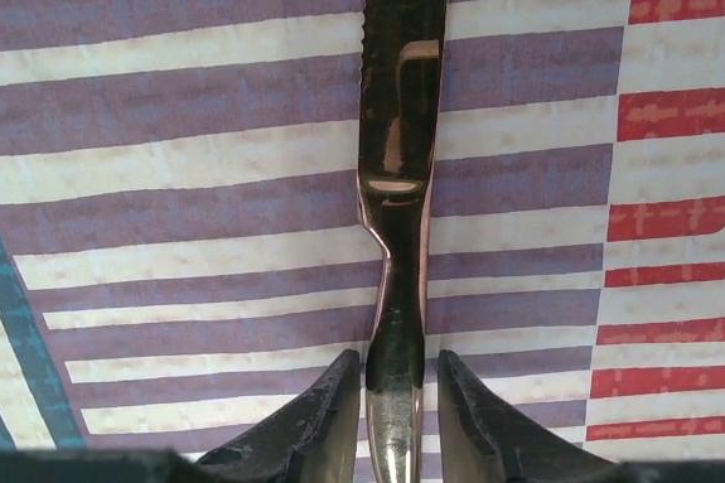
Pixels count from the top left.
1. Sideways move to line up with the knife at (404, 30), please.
right by 0.2 centimetres
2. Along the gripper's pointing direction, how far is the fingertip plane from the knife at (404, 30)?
3.8 centimetres
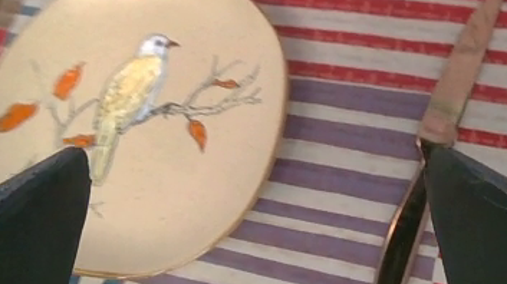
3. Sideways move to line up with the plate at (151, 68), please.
left by 6.9 centimetres
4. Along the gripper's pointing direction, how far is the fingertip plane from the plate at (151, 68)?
15.9 centimetres
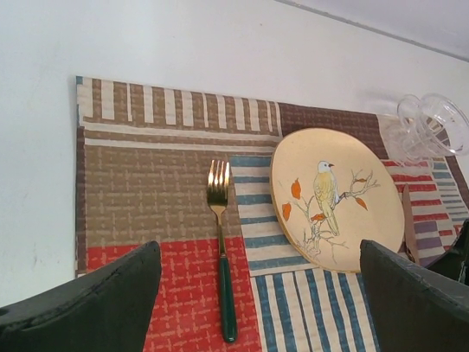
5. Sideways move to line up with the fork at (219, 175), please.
left by 4.9 centimetres
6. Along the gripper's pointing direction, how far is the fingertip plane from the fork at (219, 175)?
19.7 centimetres
